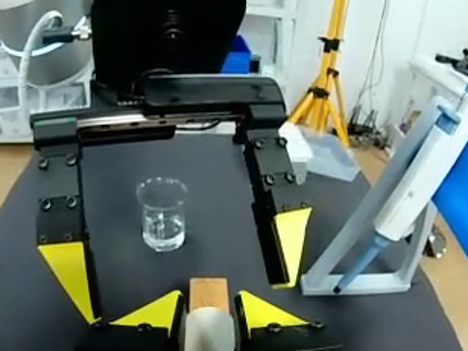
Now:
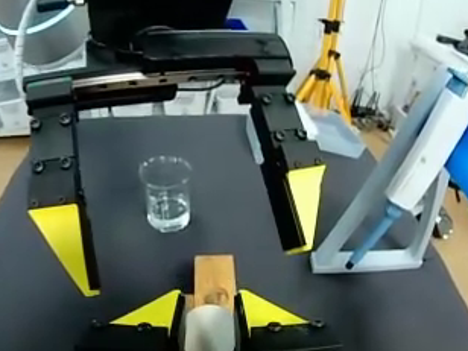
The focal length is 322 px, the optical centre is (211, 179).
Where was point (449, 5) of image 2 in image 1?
[448, 23]
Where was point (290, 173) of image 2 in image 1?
[278, 216]
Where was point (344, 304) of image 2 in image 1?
[335, 322]
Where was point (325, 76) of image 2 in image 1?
[324, 94]
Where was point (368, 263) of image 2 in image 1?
[357, 286]
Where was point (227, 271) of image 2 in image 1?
[220, 292]
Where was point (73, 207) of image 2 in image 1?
[79, 244]
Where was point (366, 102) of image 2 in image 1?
[364, 120]
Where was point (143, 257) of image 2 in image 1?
[139, 275]
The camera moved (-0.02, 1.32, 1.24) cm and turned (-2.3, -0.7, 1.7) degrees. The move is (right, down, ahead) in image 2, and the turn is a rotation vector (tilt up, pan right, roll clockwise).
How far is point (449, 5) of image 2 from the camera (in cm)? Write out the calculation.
In image 1: (448, 23)
Lens distortion: too large to triangulate
Depth by eye ≈ 188.6 cm
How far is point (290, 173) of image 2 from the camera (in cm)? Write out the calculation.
In image 1: (278, 216)
Lens distortion: small
Corrected for the turn = (278, 216) rotated by (2.3, 0.7, -1.7) degrees = (283, 201)
Parallax in y = 201 − 173 = 28 px
Pixels from centre = 201 − 179 = 22 px
Depth = (focal length × move down − pixels from centre × move ahead) ÷ parallax = (322 × 1.32 − 22 × 1.24) ÷ 28 = (425.04 − 27.28) ÷ 28 = 397.76 ÷ 28 = 14.2 cm
